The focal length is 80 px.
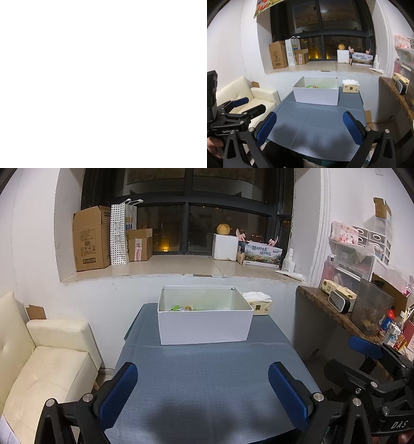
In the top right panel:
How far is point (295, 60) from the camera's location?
3.539 ft

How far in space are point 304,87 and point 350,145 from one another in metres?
0.571

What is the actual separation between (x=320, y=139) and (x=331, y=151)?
7.8 centimetres

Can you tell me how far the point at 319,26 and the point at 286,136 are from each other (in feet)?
4.418

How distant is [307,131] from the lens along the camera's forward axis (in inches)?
13.39

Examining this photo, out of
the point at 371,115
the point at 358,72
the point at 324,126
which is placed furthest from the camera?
the point at 371,115

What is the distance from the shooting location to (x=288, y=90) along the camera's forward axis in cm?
97.8

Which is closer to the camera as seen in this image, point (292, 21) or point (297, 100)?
point (297, 100)

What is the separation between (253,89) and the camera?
1.148 meters

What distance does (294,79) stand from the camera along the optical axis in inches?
34.36

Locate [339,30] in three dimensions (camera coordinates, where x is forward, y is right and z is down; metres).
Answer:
(0.851, 0.445, -0.863)

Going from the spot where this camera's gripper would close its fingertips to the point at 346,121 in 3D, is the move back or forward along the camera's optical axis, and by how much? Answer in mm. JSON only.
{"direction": "back", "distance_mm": 26}

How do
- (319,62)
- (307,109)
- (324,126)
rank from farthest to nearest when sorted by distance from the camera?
(319,62), (307,109), (324,126)

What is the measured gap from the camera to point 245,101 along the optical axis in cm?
18.2

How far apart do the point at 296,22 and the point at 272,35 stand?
480mm

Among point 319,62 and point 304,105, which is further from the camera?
point 319,62

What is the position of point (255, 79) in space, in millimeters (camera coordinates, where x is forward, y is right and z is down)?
(1118, -894, -167)

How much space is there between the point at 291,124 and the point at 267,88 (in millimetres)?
921

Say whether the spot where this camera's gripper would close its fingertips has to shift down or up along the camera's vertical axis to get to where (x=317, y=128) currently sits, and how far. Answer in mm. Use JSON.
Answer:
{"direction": "down", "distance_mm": 154}

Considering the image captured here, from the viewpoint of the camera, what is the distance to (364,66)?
775 millimetres

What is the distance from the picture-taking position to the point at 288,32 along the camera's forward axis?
3.799 ft

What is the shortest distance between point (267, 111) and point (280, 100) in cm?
28.7

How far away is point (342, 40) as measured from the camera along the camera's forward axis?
3.133 ft

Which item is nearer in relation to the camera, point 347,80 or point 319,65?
point 347,80

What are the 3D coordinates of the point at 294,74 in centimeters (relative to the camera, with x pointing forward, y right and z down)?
(83.7, -15.5, -16.3)

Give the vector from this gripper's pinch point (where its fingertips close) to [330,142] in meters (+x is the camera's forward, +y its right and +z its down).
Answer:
(0.145, 0.091, 0.190)

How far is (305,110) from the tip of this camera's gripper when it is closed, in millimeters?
355
